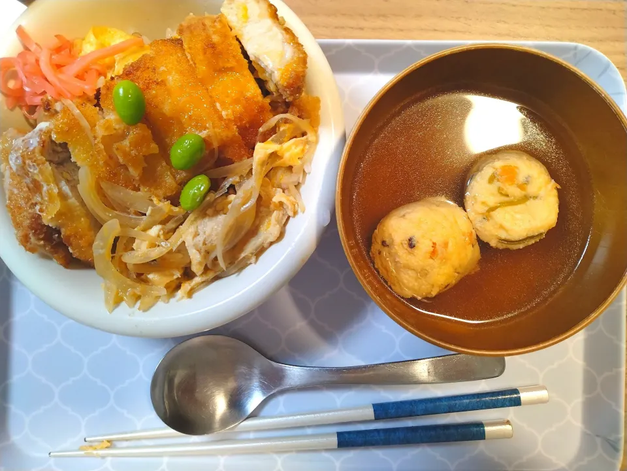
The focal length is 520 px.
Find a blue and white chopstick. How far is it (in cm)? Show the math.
Position in the image: (366, 412)
Edges: (85, 438), (545, 392)
Apparent size = sqrt((545 - 85)^2 + (438 - 392)^2) = 462 px
Actual size ≈ 22.5 cm
Distance = focal length * actual size / apparent size = 520 * 22.5 / 462 = 25.3 cm
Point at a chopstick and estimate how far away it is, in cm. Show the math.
Position in the image: (317, 439)
Edges: (53, 456), (510, 430)
Apparent size = sqrt((510 - 53)^2 + (456 - 430)^2) = 458 px
Actual size ≈ 22.3 cm
Distance = focal length * actual size / apparent size = 520 * 22.3 / 458 = 25.3 cm
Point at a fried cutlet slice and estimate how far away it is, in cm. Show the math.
Position in the image: (177, 103)
Edges: (137, 59), (234, 160)
Apparent size = sqrt((234 - 137)^2 + (160 - 59)^2) = 140 px
Actual size ≈ 5.5 cm
Distance = focal length * actual size / apparent size = 520 * 5.5 / 140 = 20.4 cm
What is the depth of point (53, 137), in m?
0.20
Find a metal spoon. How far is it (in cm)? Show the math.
Position in the image: (252, 377)
Edges: (150, 388), (503, 364)
Apparent size = sqrt((503 - 150)^2 + (388 - 364)^2) = 354 px
Actual size ≈ 17.2 cm
Distance = focal length * actual size / apparent size = 520 * 17.2 / 354 = 25.3 cm
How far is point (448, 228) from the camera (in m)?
0.22
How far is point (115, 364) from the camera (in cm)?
26.4
